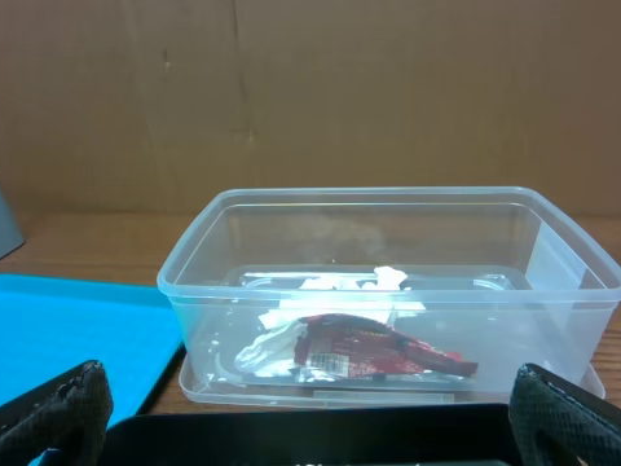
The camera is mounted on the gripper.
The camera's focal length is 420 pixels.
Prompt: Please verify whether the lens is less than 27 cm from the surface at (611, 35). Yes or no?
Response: no

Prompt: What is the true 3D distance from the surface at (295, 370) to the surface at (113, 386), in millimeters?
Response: 153 mm

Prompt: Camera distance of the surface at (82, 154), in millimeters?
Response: 643 mm

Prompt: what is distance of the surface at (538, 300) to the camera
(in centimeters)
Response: 26 cm

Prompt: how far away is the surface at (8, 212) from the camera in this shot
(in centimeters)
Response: 57 cm

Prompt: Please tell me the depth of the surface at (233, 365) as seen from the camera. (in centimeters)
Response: 33 cm

